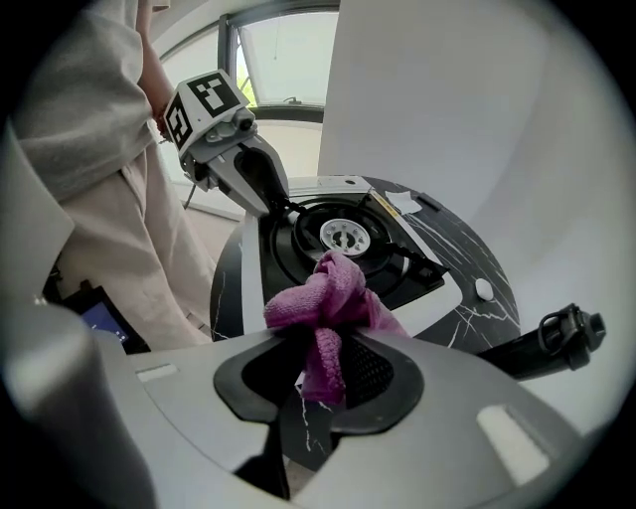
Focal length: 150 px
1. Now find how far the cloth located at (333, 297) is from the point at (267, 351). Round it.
about 5 cm
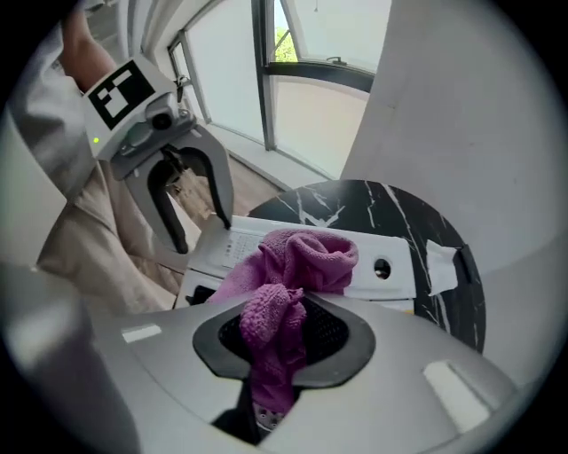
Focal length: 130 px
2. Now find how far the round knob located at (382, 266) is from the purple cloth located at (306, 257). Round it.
about 9 cm
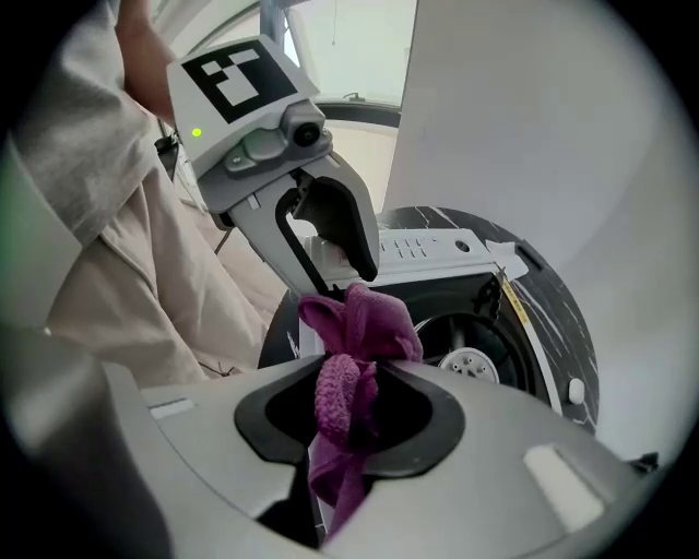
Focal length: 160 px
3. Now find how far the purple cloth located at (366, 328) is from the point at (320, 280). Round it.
about 5 cm
